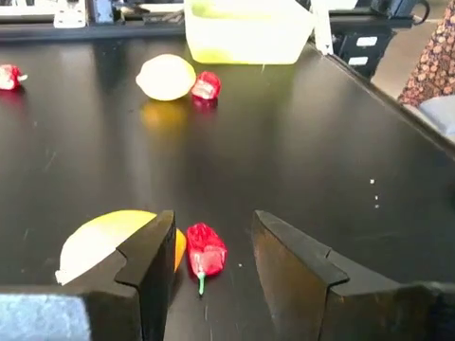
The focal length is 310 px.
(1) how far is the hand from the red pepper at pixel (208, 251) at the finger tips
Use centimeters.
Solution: about 10.7 cm
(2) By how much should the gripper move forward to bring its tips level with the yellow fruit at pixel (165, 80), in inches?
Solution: about 11.1 in
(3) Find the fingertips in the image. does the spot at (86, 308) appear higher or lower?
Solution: lower
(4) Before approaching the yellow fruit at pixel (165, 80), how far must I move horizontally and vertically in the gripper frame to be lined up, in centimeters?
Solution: 4.0 cm left; 3.5 cm up
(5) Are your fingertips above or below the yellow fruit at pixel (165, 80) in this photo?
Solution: below
